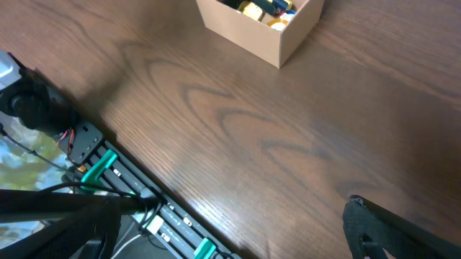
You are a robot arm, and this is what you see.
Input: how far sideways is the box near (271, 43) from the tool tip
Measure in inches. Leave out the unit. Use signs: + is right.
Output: 2.7
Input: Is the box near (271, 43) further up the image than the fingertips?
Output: yes
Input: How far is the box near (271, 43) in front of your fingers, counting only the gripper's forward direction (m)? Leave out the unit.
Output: 0.343
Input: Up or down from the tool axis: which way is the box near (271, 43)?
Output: up
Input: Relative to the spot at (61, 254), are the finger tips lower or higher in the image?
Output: higher
